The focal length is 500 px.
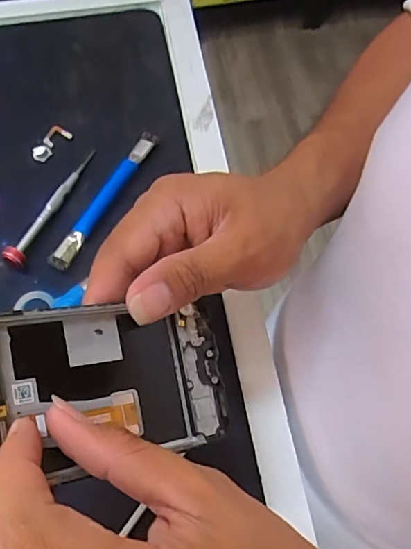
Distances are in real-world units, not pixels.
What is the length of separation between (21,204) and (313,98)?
1.91 metres

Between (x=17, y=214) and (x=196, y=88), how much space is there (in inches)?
7.66

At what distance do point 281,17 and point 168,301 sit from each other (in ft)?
7.02

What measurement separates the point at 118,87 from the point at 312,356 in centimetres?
29.6

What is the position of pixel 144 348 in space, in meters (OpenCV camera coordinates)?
(-0.028, 0.034, 0.227)

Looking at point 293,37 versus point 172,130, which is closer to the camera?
point 172,130

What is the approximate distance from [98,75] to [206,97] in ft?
0.33

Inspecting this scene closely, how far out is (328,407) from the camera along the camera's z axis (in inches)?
11.42

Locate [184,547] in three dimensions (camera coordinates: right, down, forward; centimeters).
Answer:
(-0.7, 8.6, 15.1)

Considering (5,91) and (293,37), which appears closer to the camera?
(5,91)

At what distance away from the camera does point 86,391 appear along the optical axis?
0.20m

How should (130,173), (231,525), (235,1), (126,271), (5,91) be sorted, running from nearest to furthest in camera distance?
(231,525), (126,271), (130,173), (5,91), (235,1)

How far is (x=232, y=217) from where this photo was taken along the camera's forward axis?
0.24 metres

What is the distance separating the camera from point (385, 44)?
408 millimetres

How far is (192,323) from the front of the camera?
245 mm

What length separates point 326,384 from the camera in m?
0.29

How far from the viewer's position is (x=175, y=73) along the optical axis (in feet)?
1.55

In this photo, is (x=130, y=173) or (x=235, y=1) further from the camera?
(x=235, y=1)

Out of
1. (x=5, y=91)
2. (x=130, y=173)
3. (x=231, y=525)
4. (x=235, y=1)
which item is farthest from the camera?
(x=235, y=1)

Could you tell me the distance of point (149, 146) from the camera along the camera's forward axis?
0.41 metres

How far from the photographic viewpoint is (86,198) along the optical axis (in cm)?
38.9

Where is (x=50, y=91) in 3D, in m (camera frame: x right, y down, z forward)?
(-0.138, -0.160, 0.447)

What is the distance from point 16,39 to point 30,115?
0.353 feet
